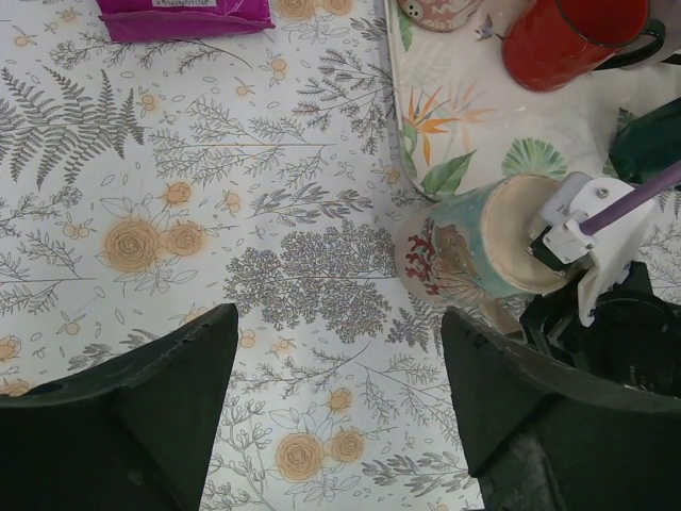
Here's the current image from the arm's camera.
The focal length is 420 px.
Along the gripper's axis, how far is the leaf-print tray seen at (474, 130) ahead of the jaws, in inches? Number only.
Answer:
10.7
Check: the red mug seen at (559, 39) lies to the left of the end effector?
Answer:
No
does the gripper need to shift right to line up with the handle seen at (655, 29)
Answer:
Yes
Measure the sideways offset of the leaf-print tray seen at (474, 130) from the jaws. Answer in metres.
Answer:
right by 0.127
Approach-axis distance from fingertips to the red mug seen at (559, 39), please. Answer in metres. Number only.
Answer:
0.280
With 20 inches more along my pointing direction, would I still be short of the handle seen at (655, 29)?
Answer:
No
